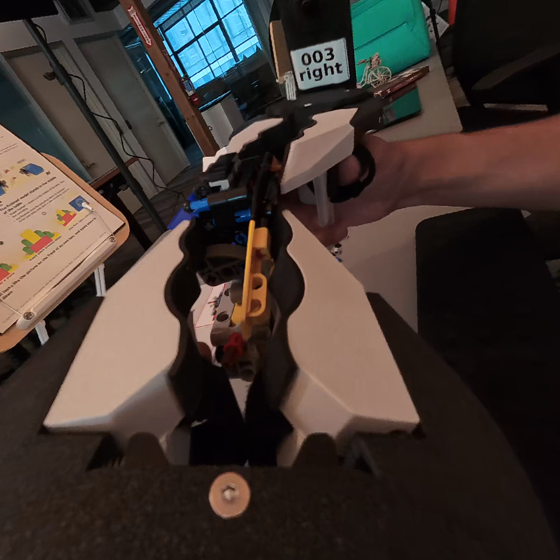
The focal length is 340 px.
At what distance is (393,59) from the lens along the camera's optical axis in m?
1.180

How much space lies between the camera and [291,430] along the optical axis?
253mm

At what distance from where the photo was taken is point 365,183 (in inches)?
8.78

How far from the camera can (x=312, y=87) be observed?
26.2 cm

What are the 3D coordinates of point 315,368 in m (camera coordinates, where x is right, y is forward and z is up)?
(0.007, 0.076, -0.019)

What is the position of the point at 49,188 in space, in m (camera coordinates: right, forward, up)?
(-0.413, 0.545, 0.163)

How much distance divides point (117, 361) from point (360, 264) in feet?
1.321

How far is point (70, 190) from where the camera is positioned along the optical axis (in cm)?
57.1

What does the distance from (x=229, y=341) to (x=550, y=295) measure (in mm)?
278

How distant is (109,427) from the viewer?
0.061 metres

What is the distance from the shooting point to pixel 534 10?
0.946 meters

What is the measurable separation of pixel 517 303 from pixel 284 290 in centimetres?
26.4

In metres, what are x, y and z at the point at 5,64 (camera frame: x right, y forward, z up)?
(-3.190, 3.385, 2.506)

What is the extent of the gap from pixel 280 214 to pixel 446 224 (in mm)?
339

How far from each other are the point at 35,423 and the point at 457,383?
8.4cm

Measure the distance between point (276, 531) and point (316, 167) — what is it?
5.62 inches

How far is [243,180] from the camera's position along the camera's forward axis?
0.424 feet

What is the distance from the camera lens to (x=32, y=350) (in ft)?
6.016
